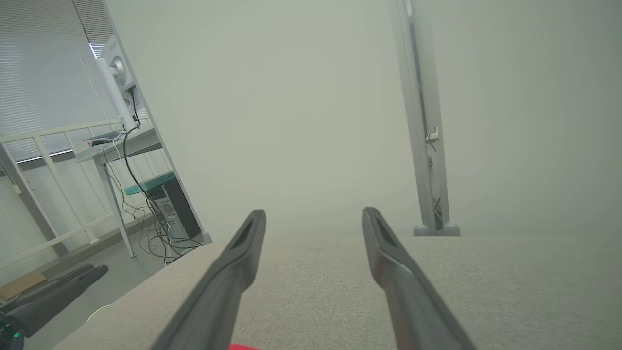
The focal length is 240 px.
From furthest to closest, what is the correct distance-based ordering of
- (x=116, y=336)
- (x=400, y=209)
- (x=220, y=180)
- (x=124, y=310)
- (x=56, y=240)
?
(x=56, y=240), (x=220, y=180), (x=400, y=209), (x=124, y=310), (x=116, y=336)

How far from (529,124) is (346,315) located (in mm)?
555

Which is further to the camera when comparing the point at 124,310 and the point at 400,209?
the point at 400,209

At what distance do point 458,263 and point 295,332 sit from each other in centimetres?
22.9

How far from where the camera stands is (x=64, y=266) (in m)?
1.60

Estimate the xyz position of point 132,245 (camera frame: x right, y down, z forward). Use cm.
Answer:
(-132.8, 37.9, 176.3)

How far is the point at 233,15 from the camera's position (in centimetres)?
68.6

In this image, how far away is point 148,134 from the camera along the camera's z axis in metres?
1.10

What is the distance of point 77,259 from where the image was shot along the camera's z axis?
5.448 feet

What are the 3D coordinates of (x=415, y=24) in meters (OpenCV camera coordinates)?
(0.232, -0.379, 0.523)

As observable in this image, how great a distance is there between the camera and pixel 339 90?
2.108 ft

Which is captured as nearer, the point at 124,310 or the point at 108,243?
the point at 124,310

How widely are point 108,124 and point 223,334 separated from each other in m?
2.62

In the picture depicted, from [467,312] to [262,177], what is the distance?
2.432ft

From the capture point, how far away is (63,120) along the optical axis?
1788 mm

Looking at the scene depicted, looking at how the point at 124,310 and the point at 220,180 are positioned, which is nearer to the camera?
the point at 124,310

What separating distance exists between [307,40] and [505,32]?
440mm

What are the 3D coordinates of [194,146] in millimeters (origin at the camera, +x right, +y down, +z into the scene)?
(-473, -196, 970)

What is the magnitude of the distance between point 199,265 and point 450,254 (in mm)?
502

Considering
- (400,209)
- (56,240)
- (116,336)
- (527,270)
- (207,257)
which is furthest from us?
(56,240)

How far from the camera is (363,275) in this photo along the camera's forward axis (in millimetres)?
342

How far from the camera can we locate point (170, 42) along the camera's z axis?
2.701 feet

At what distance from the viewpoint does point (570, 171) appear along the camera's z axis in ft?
1.60
